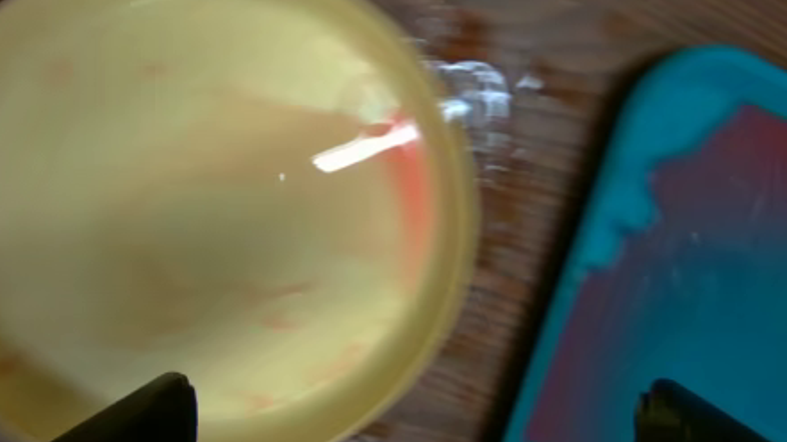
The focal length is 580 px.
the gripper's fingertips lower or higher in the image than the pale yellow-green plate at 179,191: lower
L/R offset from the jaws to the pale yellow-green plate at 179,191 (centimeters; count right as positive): -8.7
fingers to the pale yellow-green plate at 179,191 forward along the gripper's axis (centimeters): 11.9
